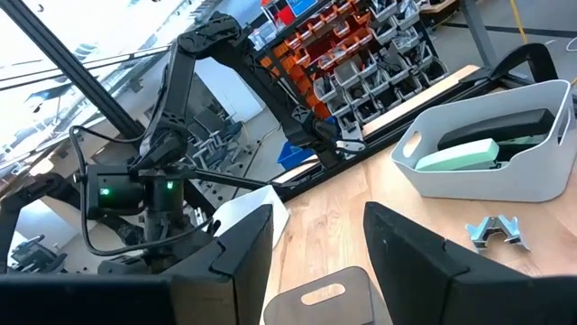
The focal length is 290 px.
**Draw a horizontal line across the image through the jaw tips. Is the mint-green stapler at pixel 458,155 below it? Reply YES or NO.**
NO

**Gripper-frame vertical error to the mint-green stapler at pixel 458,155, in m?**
down by 0.074 meters

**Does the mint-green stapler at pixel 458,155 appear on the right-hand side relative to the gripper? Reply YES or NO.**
YES

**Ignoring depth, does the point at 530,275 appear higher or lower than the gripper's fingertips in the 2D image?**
lower

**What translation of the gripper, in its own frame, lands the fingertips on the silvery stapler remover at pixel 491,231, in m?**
right by 0.217 meters; down by 0.130 meters; forward by 0.184 meters

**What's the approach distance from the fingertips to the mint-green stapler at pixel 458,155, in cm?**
about 28.4 centimeters

